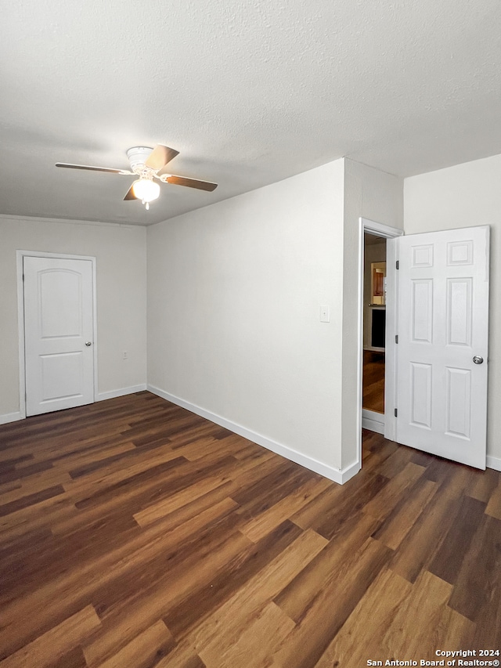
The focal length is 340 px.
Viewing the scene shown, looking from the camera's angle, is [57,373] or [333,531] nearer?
[333,531]

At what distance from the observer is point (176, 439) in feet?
12.0

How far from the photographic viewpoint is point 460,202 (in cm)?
293

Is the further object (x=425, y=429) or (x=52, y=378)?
(x=52, y=378)

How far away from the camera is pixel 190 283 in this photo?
438 centimetres

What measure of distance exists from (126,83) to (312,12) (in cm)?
91

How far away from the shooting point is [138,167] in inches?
92.0

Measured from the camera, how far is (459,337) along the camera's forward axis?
2.95m

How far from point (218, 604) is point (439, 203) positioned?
3401mm

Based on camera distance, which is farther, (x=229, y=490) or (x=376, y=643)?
(x=229, y=490)

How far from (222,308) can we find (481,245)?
250 cm

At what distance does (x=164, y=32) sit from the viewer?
1321mm

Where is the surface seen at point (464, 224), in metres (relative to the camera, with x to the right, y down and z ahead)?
(1.85, -0.94, 2.94)

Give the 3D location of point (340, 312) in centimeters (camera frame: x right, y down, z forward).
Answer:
(71, -17, 268)

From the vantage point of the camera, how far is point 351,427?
9.36ft

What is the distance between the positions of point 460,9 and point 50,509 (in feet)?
11.6

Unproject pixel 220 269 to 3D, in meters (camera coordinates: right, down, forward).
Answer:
(-0.34, -0.74, 3.88)

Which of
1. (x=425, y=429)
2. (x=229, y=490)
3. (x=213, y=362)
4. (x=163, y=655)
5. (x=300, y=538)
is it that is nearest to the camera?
(x=163, y=655)

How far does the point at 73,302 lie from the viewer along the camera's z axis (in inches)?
185

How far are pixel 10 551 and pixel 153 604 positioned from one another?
104 centimetres

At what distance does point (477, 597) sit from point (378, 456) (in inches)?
58.1

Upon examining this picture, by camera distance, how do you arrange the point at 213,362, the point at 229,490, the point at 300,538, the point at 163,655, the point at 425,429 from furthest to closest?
the point at 213,362 → the point at 425,429 → the point at 229,490 → the point at 300,538 → the point at 163,655

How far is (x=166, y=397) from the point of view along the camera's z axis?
5.00m
